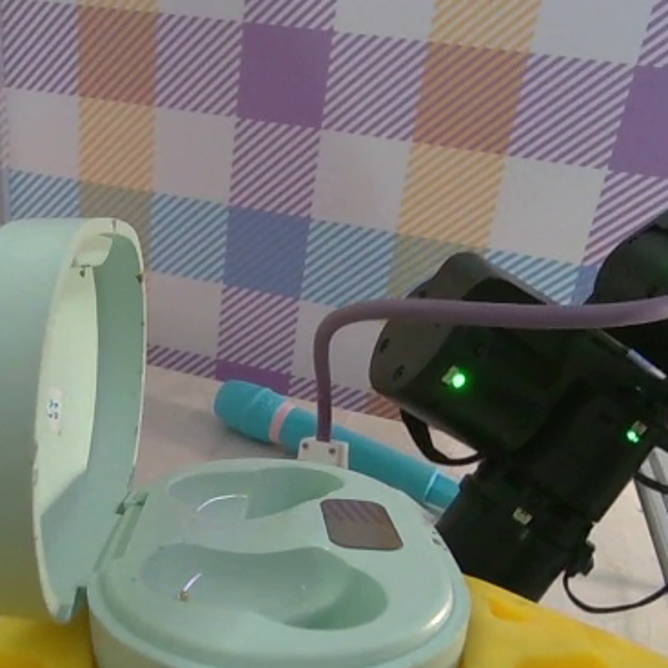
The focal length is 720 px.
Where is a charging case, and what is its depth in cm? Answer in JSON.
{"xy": [304, 643], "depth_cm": 5.9}
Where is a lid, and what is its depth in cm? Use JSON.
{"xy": [44, 367], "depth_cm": 5.4}
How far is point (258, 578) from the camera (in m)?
0.07
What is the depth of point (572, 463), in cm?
29.8
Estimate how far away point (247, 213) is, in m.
0.74
